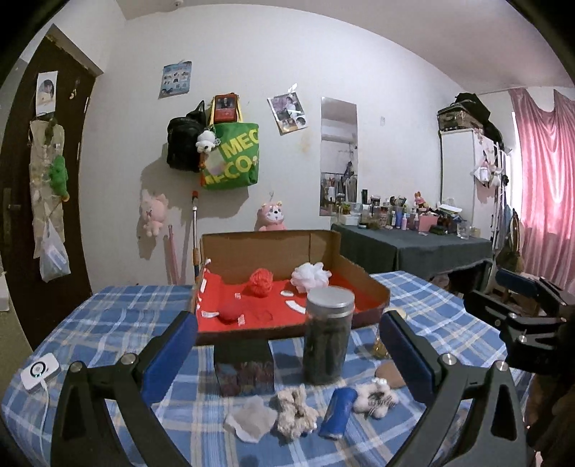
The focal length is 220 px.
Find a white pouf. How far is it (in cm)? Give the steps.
Pixel: (310, 274)
Edges: (291, 283), (328, 270)
Span in pixels = sqrt((328 - 291)**2 + (283 - 270)**2) = 39 px
Actual span ~ 9.8 cm
Distance = focal length * actual span / span in pixels = 220 * 9.8 / 39 = 55.3 cm
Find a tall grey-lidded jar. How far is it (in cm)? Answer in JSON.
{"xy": [328, 338], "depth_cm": 23.6}
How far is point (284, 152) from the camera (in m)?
1.33
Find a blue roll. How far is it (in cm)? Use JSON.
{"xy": [337, 412], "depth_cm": 19.4}
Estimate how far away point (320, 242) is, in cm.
60.5
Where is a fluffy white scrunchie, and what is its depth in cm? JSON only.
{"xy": [376, 397], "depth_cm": 21.6}
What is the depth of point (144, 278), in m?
1.28
